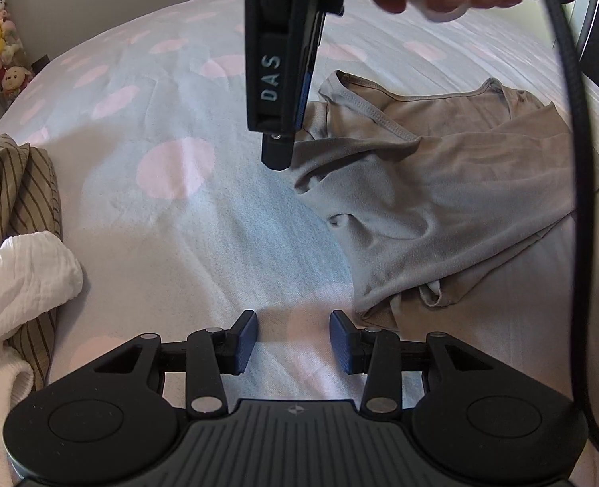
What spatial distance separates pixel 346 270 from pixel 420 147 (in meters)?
0.12

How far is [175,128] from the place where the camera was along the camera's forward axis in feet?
0.80

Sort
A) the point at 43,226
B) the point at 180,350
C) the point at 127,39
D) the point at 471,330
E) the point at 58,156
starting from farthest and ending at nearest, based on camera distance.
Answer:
the point at 127,39
the point at 58,156
the point at 43,226
the point at 471,330
the point at 180,350

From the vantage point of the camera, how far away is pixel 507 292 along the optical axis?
0.511 feet

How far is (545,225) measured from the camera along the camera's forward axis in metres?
0.17

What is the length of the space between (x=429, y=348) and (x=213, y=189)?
6.82 inches

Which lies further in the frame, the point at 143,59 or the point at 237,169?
the point at 143,59

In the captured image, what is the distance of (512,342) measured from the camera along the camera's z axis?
0.14 meters

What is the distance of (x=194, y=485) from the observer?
36 mm

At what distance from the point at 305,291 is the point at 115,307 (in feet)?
0.40

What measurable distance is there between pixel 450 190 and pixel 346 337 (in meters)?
0.14

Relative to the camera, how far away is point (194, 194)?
202 millimetres

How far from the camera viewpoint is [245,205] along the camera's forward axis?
195 mm

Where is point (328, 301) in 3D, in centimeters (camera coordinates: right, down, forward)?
(1.6, 3.2, 16.1)

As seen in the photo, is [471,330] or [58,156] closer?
[471,330]

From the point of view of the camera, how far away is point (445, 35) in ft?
1.34

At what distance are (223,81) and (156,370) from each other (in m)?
0.31

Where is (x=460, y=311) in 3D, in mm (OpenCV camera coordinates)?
(94, 40, 152)

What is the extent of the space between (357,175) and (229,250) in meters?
0.09

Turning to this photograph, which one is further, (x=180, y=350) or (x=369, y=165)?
(x=369, y=165)

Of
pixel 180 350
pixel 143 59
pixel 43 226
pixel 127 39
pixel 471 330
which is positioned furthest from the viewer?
pixel 127 39

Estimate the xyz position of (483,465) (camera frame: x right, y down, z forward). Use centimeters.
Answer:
(3.5, 4.1, 3.6)

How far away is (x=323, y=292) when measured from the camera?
6.45 inches
